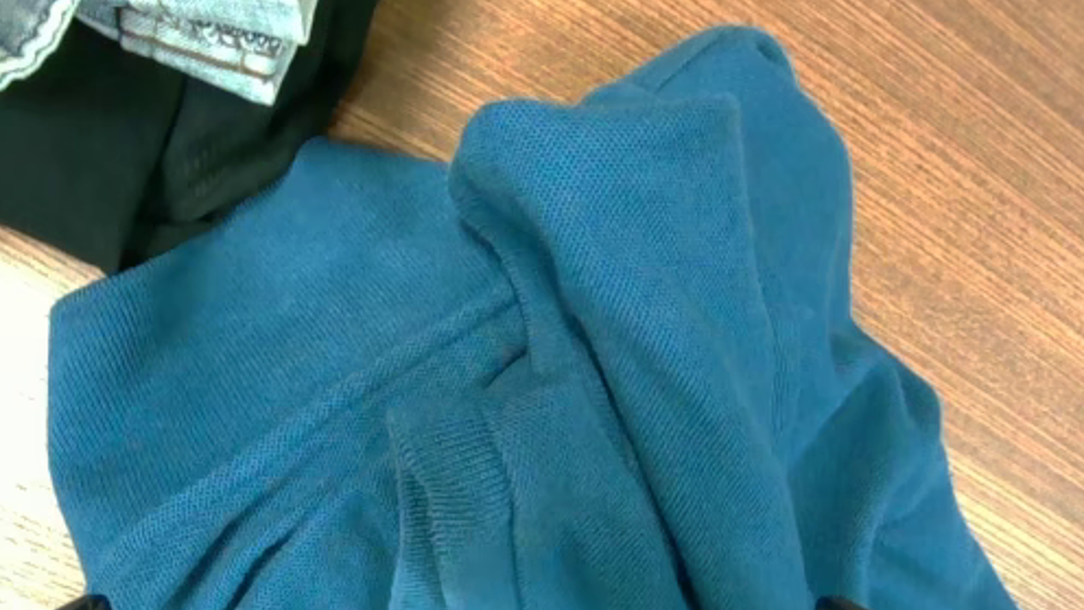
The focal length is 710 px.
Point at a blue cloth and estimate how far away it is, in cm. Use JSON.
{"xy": [495, 433], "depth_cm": 15.4}
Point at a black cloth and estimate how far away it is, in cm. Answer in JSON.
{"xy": [110, 154], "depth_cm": 16.1}
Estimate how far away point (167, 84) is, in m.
0.160
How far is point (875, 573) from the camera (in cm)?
20.3
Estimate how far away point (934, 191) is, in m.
0.253
